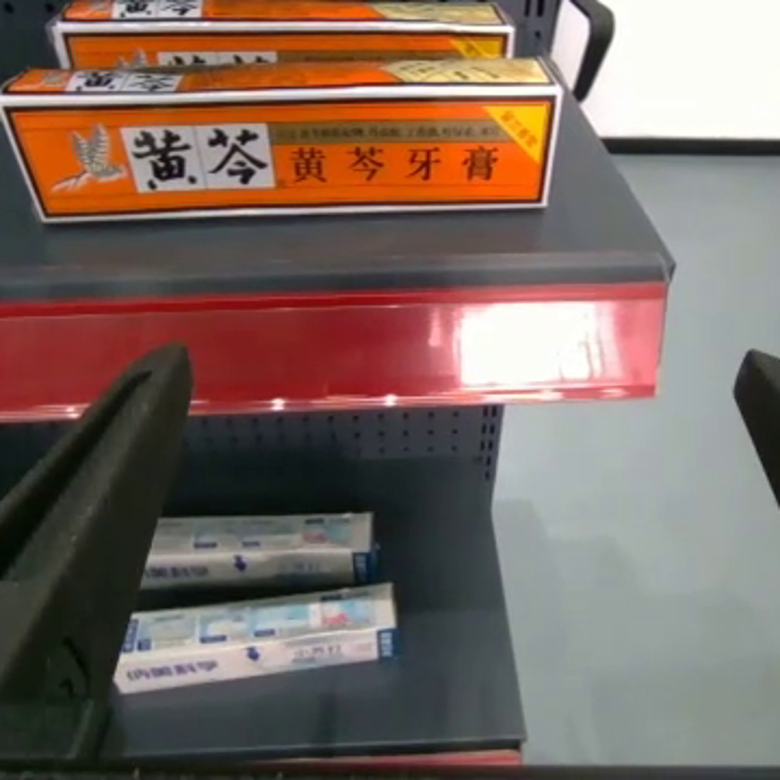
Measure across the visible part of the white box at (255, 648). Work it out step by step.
Actual size ≈ 6.1 cm
Endpoints: (250, 603), (259, 674)
Size in pixels = sqrt((259 - 250)^2 + (674 - 603)^2) = 72 px
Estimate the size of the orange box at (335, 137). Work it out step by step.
Actual size ≈ 19.5 cm
Endpoints: (13, 146), (556, 132)
Size in pixels = sqrt((556 - 13)^2 + (146 - 132)^2) = 543 px
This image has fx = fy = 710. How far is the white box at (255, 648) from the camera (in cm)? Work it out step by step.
Distance = focal length * actual size / size in pixels = 710 * 6.1 / 72 = 60.2 cm
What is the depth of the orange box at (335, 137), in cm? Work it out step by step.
Distance = focal length * actual size / size in pixels = 710 * 19.5 / 543 = 25.5 cm
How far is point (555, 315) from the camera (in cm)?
25.3
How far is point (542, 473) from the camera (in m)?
1.44
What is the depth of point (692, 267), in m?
2.01
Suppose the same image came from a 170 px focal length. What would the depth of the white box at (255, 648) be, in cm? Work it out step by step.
Distance = focal length * actual size / size in pixels = 170 * 6.1 / 72 = 14.4 cm
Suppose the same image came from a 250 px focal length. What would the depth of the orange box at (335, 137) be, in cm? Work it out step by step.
Distance = focal length * actual size / size in pixels = 250 * 19.5 / 543 = 9.0 cm
